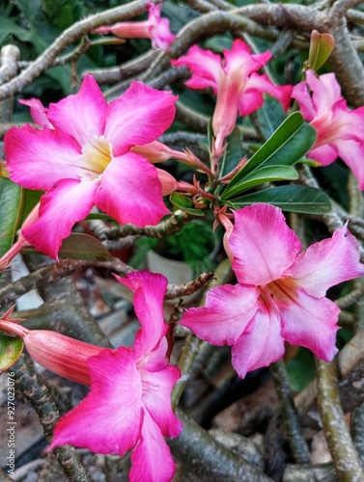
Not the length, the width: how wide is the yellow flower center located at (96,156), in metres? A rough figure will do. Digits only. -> 0.01
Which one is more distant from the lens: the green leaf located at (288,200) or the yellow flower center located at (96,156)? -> green leaf
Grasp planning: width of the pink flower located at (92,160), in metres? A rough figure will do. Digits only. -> 0.08
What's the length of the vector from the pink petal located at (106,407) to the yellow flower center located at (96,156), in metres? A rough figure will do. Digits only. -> 0.10
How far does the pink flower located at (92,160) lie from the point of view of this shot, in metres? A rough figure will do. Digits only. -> 0.28
